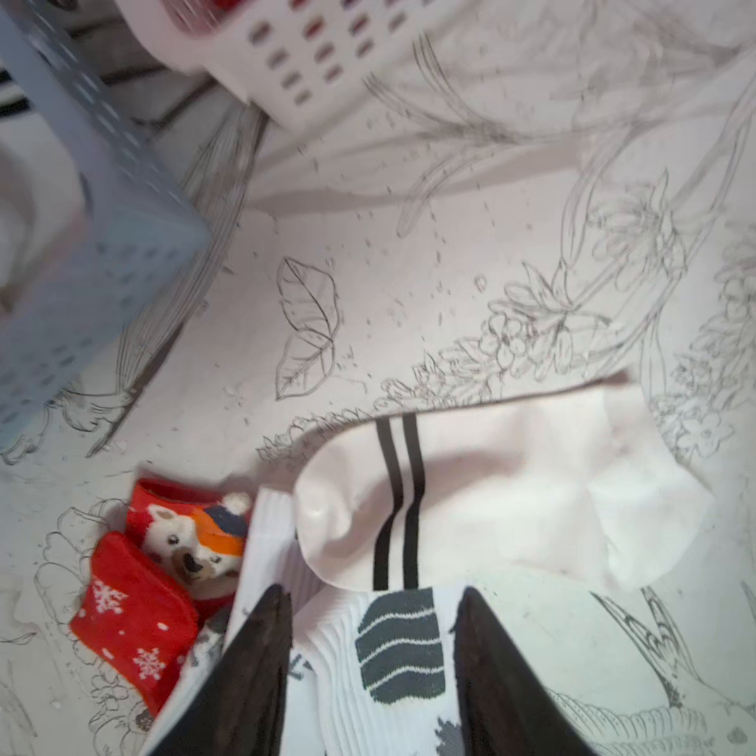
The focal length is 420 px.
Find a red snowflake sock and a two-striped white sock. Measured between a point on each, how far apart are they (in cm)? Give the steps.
Red snowflake sock: pixel (134, 621), depth: about 21.9 cm
Two-striped white sock: pixel (509, 498), depth: about 20.7 cm
Difference across the image: about 19.9 cm
Depth difference = 21.9 - 20.7 = 1.2 cm
Total distance = sqrt(difference across the image^2 + depth difference^2) = sqrt(19.9^2 + 1.2^2) = 19.9 cm
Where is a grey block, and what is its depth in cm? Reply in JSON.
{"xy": [399, 654], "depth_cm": 20.0}
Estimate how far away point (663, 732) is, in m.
0.21
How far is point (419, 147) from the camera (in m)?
0.19
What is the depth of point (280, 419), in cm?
21.9
